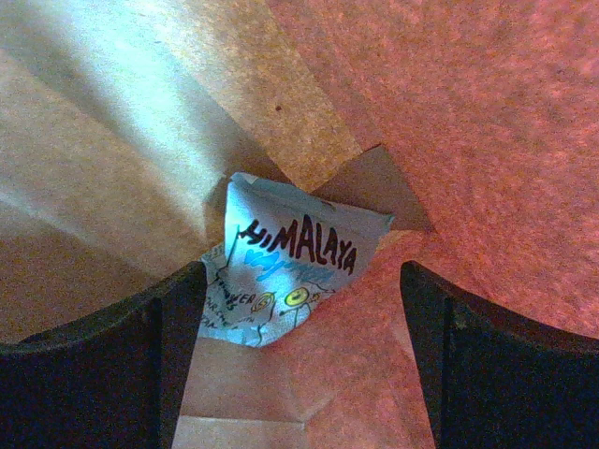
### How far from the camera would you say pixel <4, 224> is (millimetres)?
116 millimetres

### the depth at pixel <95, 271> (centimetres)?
13.9 centimetres

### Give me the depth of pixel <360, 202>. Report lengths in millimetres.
176 millimetres

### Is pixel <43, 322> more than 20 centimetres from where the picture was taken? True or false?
false

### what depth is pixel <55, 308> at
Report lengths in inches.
5.0 inches

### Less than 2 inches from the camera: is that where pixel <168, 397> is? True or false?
false

